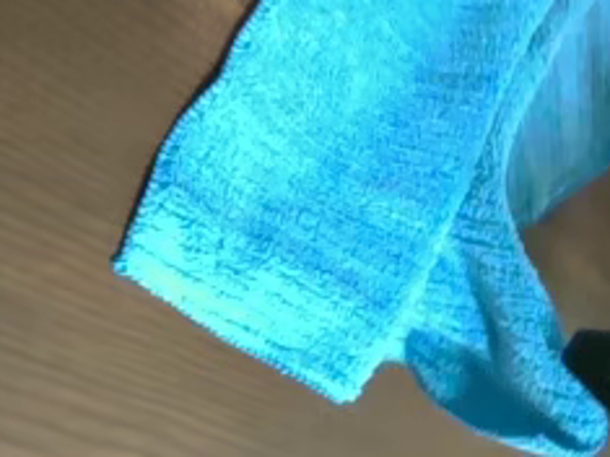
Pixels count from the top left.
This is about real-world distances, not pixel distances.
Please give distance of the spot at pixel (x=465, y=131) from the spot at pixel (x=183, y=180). 13.1 cm
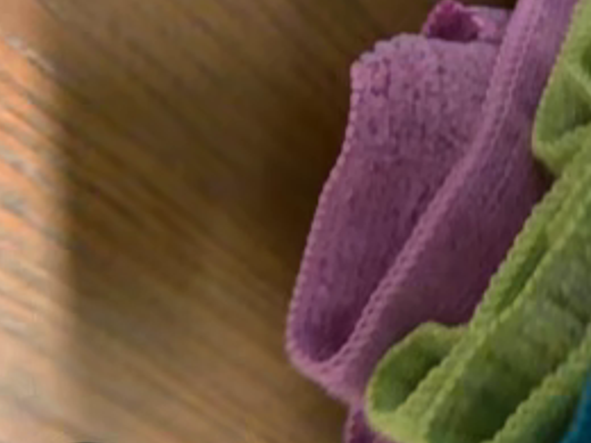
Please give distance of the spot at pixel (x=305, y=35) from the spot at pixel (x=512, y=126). 4.6 cm
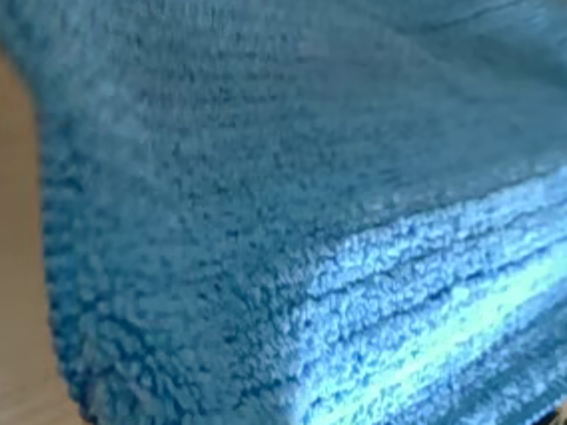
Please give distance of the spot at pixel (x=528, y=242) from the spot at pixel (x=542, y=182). 2.3 cm
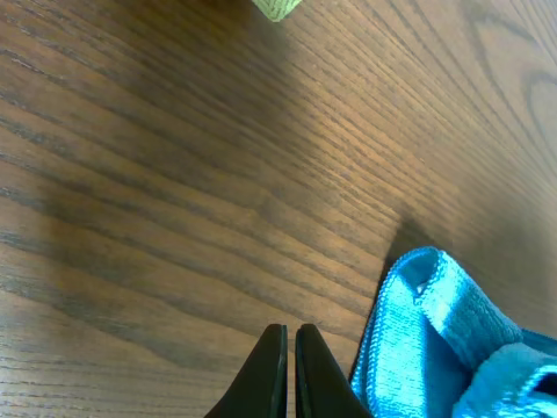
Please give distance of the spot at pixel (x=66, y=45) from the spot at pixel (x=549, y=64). 36.9 cm
